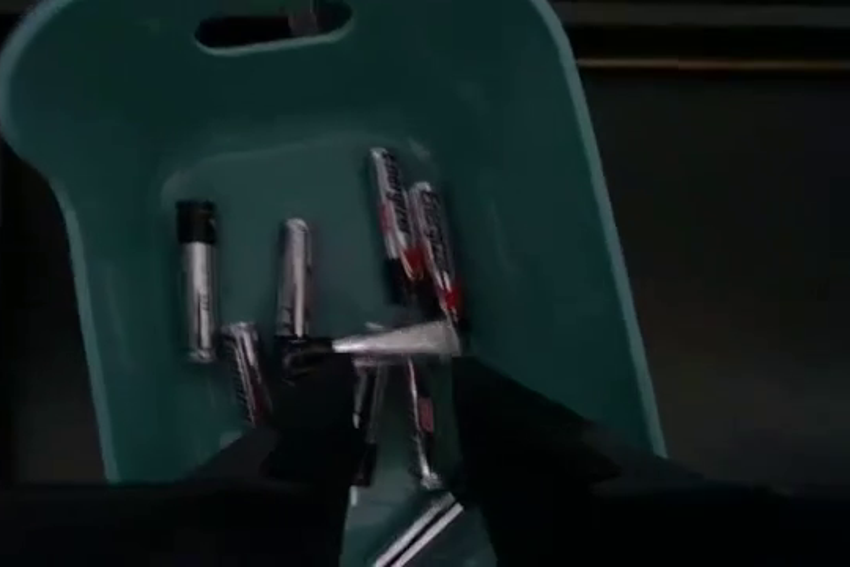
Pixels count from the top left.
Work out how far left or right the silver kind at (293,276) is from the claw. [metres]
Left: 0.027 metres
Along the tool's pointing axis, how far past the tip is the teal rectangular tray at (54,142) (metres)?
0.010 metres
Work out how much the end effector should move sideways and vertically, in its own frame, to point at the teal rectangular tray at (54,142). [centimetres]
Left: 7.1 centimetres, up: 4.8 centimetres
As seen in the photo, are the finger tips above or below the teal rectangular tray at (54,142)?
Below
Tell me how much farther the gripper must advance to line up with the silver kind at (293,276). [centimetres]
3.6 centimetres
